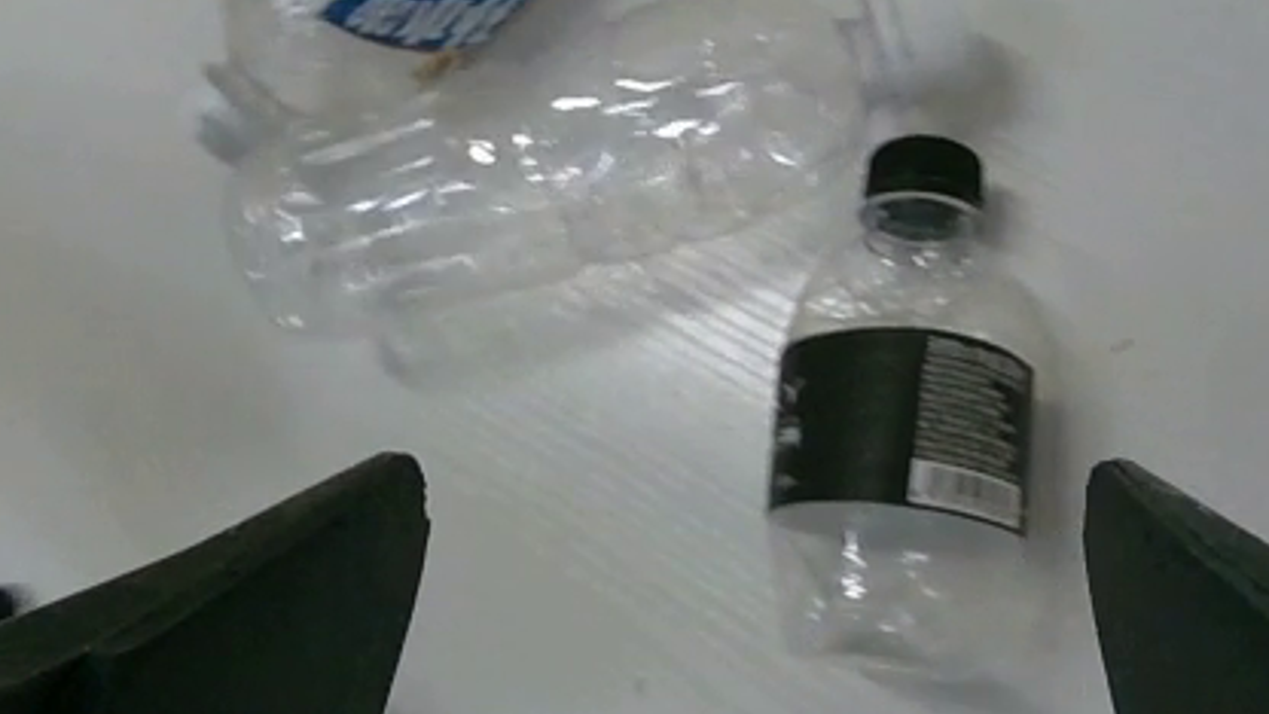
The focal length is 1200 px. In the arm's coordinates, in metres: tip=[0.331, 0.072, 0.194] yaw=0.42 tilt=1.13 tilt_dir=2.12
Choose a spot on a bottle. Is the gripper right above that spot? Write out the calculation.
Bottle: pixel (901, 474)
Where the gripper would land: (951, 555)
Error right in the picture ≈ -0.005 m
Error up in the picture ≈ 0.015 m
Picture right, in the arm's axes = (cos(yaw), sin(yaw)) = (cos(0.42), sin(0.42)) = (0.913, 0.408)
Picture up, in the arm's axes = (-sin(yaw), cos(yaw)) = (-0.408, 0.913)
Move = error right × picture right + error up × picture up = -0.005 × (0.913, 0.408) + 0.015 × (-0.408, 0.913) = (-0.011, 0.012) m
New position = tip + move = (0.331, 0.072) + (-0.011, 0.012) = (0.320, 0.084) m
Distance to move = √((-0.011)² + 0.012²) = 0.016 m
Lined up (within 0.02 m)? 0.016 < 0.02, so yes
